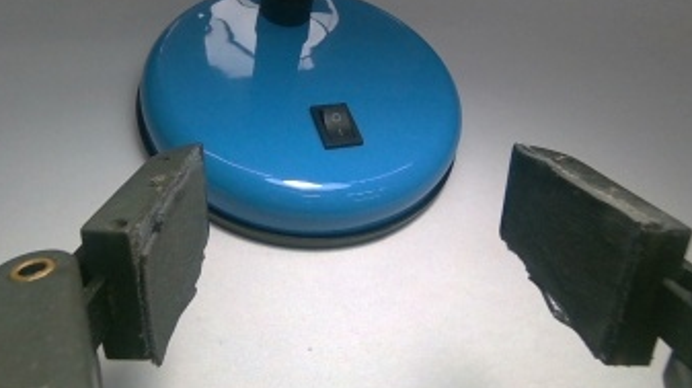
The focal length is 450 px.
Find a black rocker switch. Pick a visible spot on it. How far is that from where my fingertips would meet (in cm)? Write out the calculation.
Where the fingertips would meet: at (350, 174), depth ≈ 11.2 cm
Black rocker switch: at (333, 118), depth ≈ 17.1 cm
Forward = object depth − fingertip depth = 17.1 − 11.2 = 5.9 cm
Right of the fingertips ≈ -0.1 cm
Down from the fingertips ≈ -2.0 cm
Straight-line distance = √(forward² + right² + down²) = √(5.9² + (-0.1)² + (-2.0)²) = 6.2 cm
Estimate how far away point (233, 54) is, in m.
0.187
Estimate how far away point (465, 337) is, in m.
0.151
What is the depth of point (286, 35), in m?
0.199
